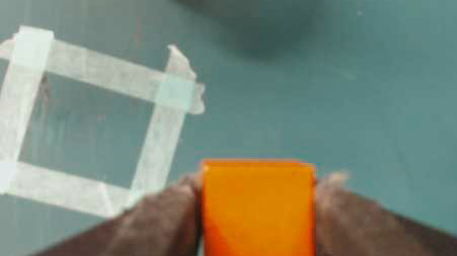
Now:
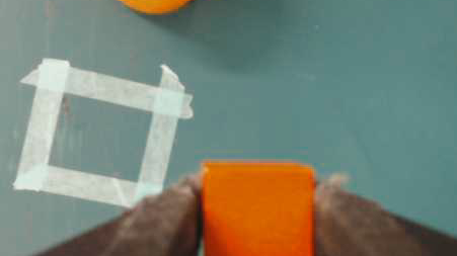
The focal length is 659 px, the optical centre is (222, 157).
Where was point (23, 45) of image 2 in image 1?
out of view
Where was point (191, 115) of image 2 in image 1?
[202, 111]
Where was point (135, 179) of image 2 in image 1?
[127, 185]
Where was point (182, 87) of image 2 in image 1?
[194, 75]
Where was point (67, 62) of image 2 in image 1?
[51, 32]
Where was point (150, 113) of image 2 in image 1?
[151, 105]
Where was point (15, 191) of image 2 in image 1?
out of view
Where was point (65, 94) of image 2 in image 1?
[45, 73]
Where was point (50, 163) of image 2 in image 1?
[20, 159]
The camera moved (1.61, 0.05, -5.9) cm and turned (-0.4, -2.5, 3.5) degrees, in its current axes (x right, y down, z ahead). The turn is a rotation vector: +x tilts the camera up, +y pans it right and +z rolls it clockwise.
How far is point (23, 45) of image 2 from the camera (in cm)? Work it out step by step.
Same point in image 1: out of view, so can't triangulate
Depth ≈ 28.5 cm
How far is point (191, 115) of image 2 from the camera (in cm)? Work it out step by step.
Same point in image 1: (202, 111)
Lens distortion: small
Without the rotation = (202, 111) rotated by (0.4, 2.5, -3.5) degrees = (228, 107)
Disparity in x = 228 - 191 = 37 px
Pixels from centre = 228 - 222 = 6 px
Depth = (focal length * move right - pixels from centre * move ahead) / disparity = (659 * 1.61 - 6 * (-5.9)) / 37 = (1060.99 - (-35.4)) / 37 = 1096.39 / 37 = 29.6 cm
